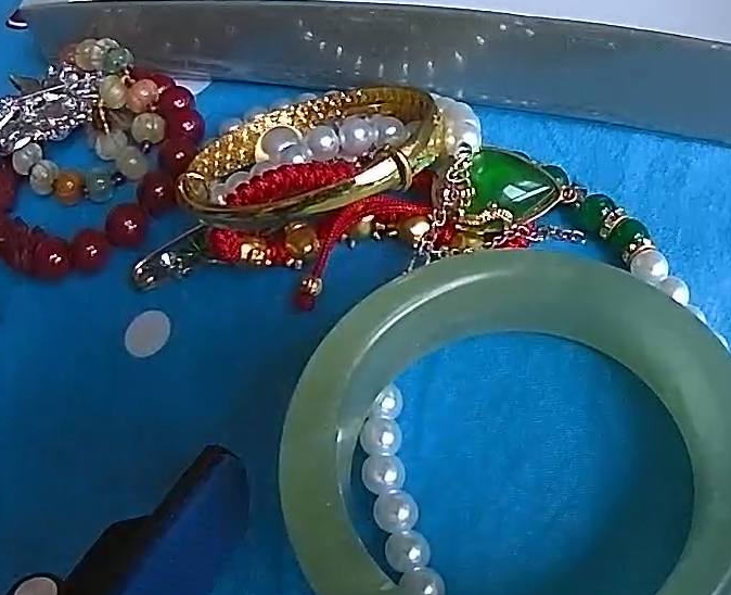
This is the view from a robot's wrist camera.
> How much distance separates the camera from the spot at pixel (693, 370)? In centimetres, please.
10.5 centimetres.
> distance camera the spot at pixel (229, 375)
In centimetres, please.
14.1 centimetres.
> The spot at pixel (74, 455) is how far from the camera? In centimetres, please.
14.0 centimetres.
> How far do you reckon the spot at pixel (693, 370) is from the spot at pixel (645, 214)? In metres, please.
0.047 metres.
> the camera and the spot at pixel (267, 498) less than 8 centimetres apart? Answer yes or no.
No.
